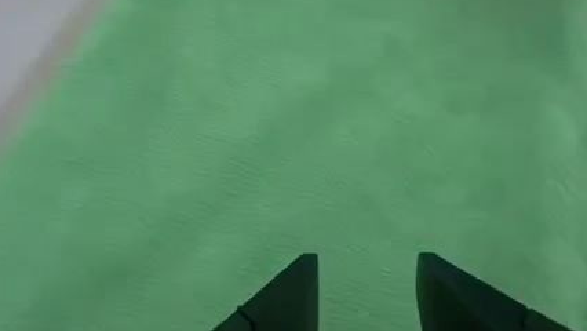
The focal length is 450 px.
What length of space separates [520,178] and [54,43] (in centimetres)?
17.9

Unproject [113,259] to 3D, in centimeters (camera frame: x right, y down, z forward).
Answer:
(-5.4, 2.9, 13.6)

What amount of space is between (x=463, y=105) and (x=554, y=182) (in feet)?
0.151

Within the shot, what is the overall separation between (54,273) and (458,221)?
0.426ft

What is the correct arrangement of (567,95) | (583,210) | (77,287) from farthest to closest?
(567,95)
(583,210)
(77,287)

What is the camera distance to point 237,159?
15.6 cm

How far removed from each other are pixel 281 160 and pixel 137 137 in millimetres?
49

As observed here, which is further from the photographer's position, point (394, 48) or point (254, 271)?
point (394, 48)

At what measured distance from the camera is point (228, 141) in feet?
0.522

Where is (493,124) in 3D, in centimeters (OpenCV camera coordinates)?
(8.0, -1.6, 17.4)

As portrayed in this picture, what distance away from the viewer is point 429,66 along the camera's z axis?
184 millimetres

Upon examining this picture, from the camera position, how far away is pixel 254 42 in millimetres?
181

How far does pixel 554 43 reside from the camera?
0.199 m

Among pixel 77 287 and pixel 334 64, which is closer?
pixel 77 287

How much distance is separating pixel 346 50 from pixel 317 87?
0.076 feet

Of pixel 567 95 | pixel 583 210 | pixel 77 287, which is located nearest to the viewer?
pixel 77 287

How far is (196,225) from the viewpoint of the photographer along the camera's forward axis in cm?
14.4

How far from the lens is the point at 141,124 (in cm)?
15.9

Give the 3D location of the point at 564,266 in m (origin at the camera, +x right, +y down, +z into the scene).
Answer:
(0.096, 0.036, 0.148)

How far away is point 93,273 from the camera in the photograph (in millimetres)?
134

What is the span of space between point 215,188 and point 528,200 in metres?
0.114

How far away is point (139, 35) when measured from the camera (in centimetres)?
17.7
